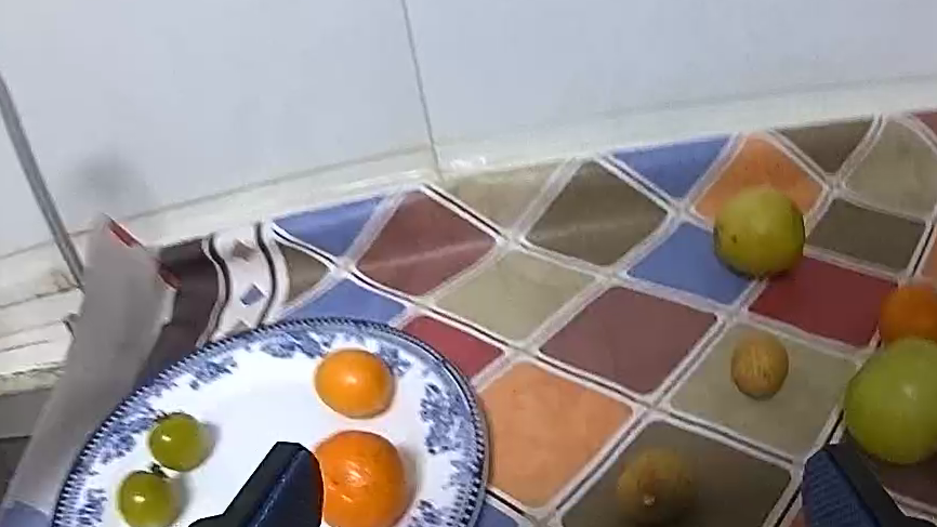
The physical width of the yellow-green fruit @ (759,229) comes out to 48 millimeters.
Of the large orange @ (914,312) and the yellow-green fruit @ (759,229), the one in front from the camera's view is the large orange.
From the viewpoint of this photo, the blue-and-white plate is 316 millimeters away.
